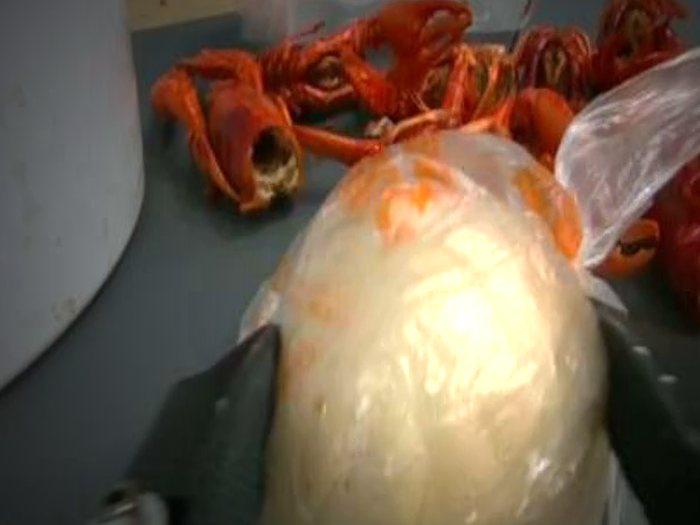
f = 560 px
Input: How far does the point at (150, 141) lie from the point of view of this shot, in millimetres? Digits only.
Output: 266
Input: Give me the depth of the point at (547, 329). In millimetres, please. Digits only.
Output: 114
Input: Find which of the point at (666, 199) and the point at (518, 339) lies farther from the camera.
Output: point at (666, 199)
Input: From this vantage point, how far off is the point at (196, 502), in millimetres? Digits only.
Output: 89
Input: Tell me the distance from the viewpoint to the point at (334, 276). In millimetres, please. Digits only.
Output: 125
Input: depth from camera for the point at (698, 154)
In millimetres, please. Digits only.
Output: 169
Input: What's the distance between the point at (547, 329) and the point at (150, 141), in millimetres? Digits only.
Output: 209
